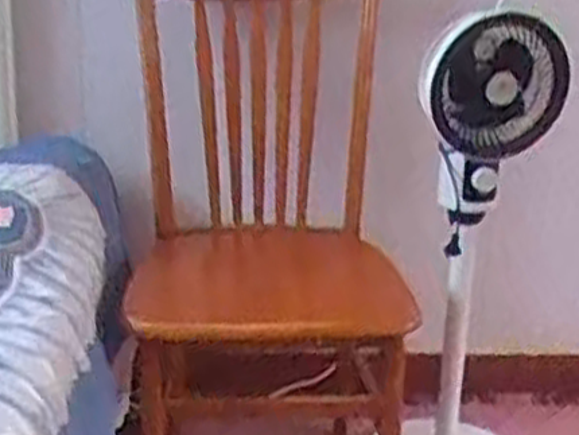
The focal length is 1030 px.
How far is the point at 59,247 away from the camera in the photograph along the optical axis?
1507 millimetres

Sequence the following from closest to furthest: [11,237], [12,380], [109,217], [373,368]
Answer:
[12,380], [11,237], [109,217], [373,368]

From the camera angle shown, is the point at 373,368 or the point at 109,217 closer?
the point at 109,217

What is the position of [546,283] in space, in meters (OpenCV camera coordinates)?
(0.501, 0.130, 2.054)

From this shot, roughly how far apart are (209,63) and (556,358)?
3.041 ft

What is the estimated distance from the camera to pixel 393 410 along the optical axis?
1737mm

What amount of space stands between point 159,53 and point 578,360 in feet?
3.550

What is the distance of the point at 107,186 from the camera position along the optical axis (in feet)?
5.926

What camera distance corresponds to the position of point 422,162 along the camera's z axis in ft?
7.250

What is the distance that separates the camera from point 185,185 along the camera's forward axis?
8.317 ft

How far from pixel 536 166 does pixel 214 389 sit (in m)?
0.726

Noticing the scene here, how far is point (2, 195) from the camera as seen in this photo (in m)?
1.532

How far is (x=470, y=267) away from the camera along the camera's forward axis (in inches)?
74.53

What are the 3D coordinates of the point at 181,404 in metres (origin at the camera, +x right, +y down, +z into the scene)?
(-0.192, 0.332, 1.816)

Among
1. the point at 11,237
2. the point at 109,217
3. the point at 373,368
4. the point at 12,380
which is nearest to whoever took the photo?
the point at 12,380

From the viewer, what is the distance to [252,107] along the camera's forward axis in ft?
7.086

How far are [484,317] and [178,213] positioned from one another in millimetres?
881

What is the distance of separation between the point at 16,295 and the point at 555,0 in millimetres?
1111

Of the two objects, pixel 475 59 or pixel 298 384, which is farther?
pixel 298 384

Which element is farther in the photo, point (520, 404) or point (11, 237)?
point (520, 404)

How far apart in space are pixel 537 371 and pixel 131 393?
797mm

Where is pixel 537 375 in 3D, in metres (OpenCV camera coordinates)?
(0.480, 0.305, 2.023)

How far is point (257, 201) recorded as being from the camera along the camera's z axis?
2193mm
